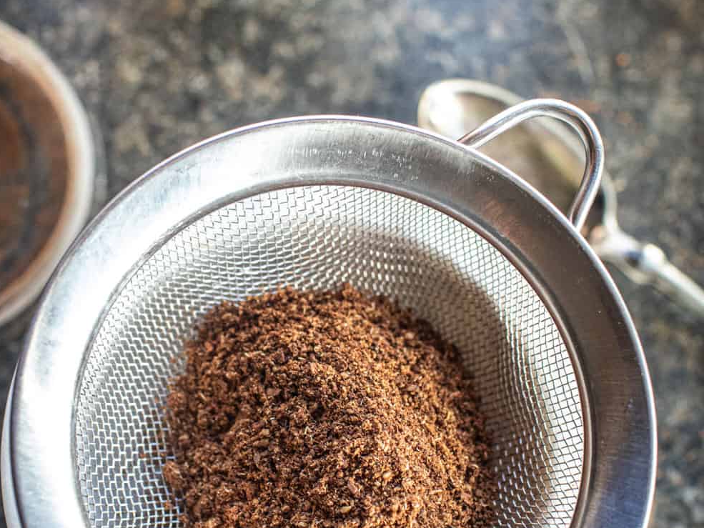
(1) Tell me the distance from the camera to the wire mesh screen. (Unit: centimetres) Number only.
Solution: 28.6
